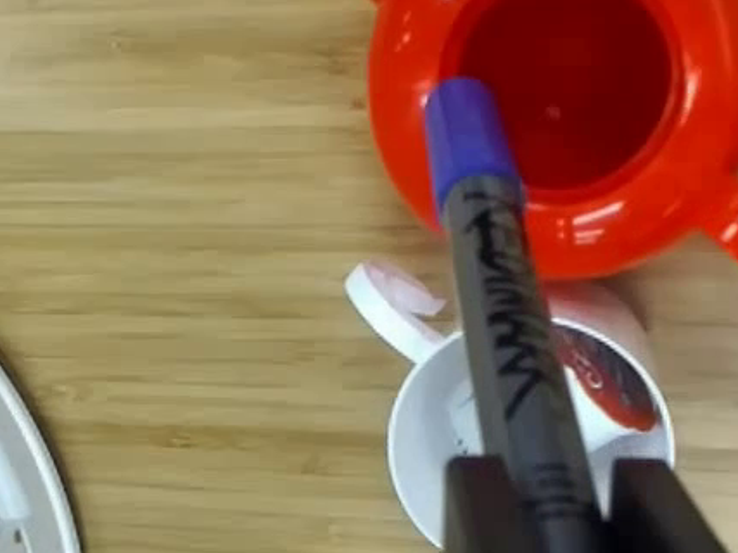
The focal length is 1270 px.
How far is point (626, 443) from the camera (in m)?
0.340
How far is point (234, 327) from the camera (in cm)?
42.6
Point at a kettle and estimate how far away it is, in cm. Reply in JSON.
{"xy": [712, 92], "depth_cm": 28.7}
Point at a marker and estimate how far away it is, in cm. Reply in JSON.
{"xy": [512, 315], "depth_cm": 19.2}
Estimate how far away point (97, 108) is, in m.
0.413
